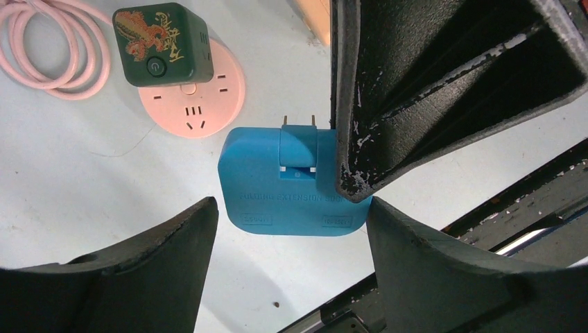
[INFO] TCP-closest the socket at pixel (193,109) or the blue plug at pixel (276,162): blue plug
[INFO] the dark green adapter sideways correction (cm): 9.8 to the left
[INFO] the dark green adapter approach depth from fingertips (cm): 13.6
